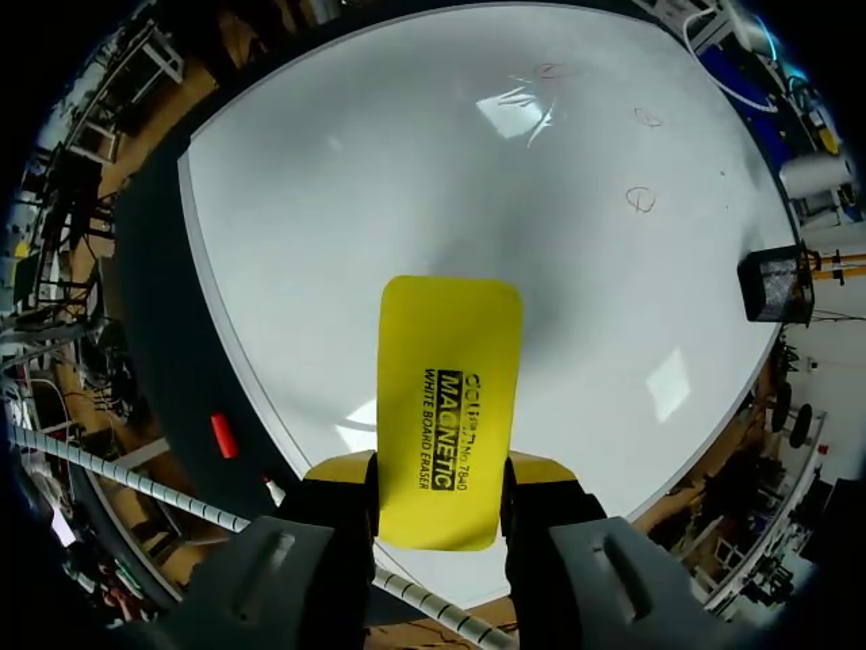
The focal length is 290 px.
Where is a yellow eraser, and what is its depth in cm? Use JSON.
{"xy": [449, 331], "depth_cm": 8.9}
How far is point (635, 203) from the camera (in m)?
0.18
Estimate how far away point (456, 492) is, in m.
0.08
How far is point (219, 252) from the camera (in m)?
0.17
